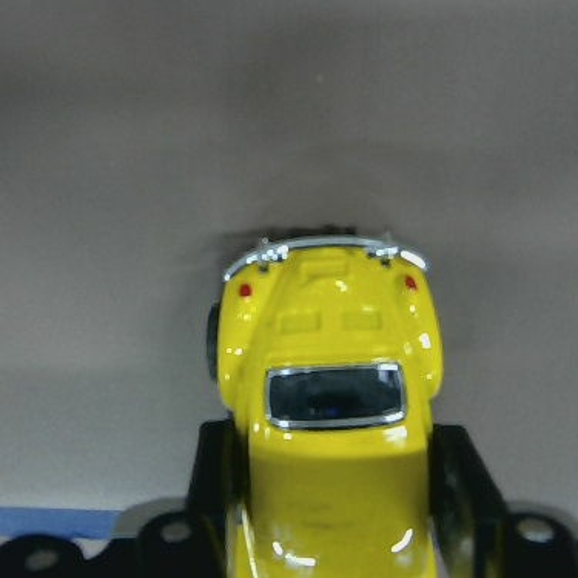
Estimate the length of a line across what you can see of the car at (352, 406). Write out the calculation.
Actual size ≈ 4.0 cm
Opposite edges: (225, 406), (429, 406)
Size in pixels = 429 - 225 = 204 px
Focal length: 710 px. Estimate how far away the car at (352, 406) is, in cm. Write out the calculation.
Distance from the camera = focal length × actual size / size in pixels = 710 × 4.0 / 204 = 13.9 cm
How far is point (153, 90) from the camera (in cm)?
14.3
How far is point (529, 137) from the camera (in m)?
0.144
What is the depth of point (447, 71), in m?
0.140
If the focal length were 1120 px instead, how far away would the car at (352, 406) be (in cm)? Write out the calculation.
Distance from the camera = focal length × actual size / size in pixels = 1120 × 4.0 / 204 = 22.0 cm
